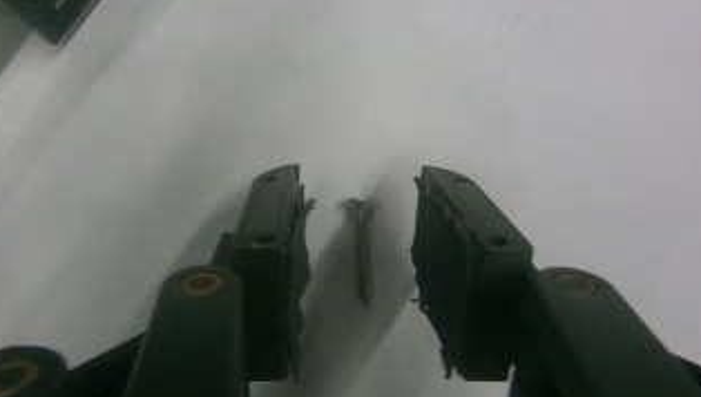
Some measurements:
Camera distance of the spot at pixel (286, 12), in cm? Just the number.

12.2

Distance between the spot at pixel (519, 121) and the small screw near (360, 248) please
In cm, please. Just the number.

5.3

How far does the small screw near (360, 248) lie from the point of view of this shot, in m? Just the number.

0.114

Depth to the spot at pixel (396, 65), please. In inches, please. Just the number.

4.9

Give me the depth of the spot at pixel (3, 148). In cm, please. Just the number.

10.7

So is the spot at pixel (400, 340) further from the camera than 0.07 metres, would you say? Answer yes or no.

yes

